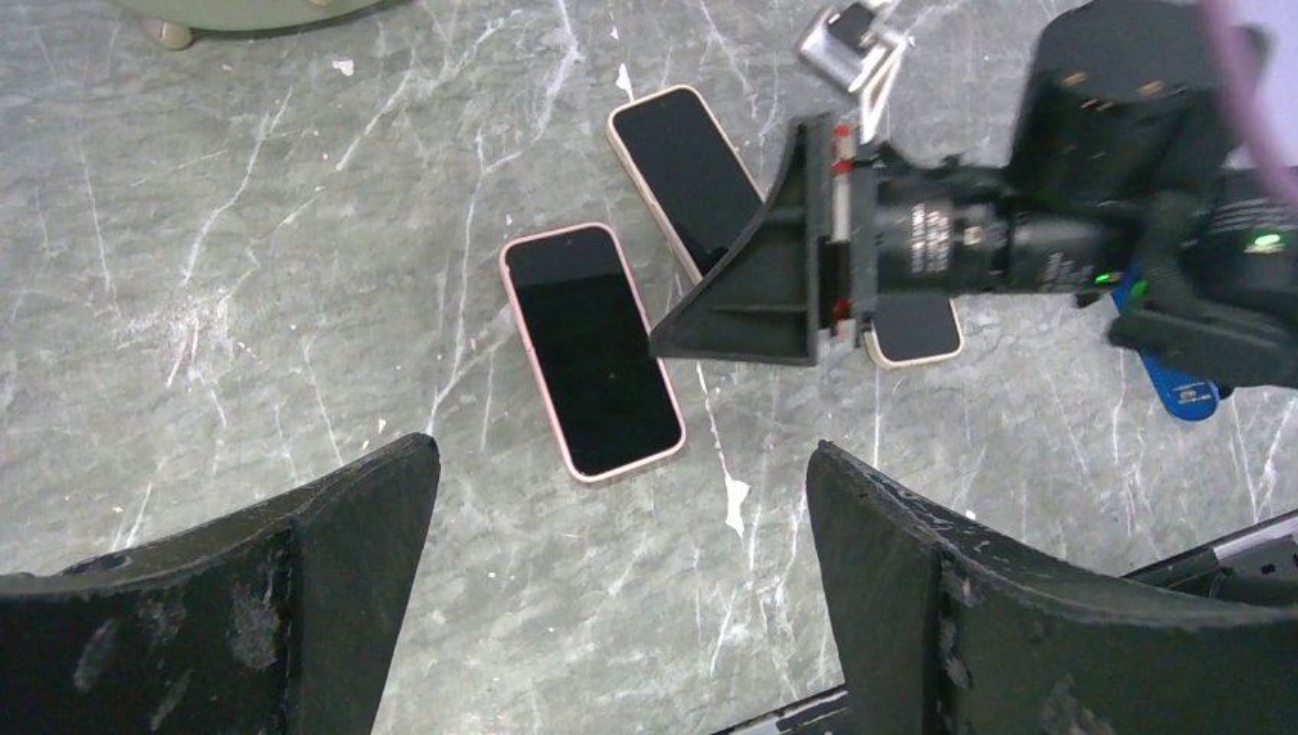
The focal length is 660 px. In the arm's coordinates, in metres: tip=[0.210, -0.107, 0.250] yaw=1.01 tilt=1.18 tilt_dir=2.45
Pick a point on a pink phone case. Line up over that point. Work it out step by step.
Pink phone case: at (588, 478)
Going straight down, the gripper lands at: (508, 510)
Gap right in the picture: about 0.043 m
Gap up in the picture: about 0.019 m
Picture right, in the arm's axes = (cos(yaw), sin(yaw)) = (cos(1.01), sin(1.01)) = (0.532, 0.847)
Picture up, in the arm's axes = (-sin(yaw), cos(yaw)) = (-0.847, 0.532)
Move = gap right * picture right + gap up * picture up = 0.043 * (0.532, 0.847) + 0.019 * (-0.847, 0.532) = (0.007, 0.047) m
Goal = tip + move = (0.210, -0.107) + (0.007, 0.047) = (0.217, -0.060) m
Distance to move = sqrt(0.007^2 + 0.047^2) = 0.048 m
Lined up before the move (within 0.02 m)? 0.048 >= 0.02, so no
